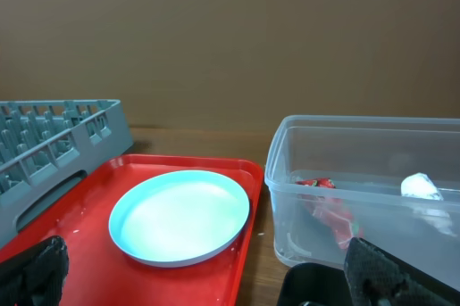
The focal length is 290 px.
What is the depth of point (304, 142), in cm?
41.5
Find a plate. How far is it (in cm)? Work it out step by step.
Pixel: (178, 217)
Edges: (109, 229), (248, 209)
Apparent size = sqrt((248 - 109)**2 + (229 - 209)**2) = 140 px
Real size ~ 17.9 cm
Depth = focal length * real size / apparent size = 290 * 17.9 / 140 = 37.1 cm
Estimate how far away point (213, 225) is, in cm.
37.3
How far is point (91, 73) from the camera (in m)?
0.718
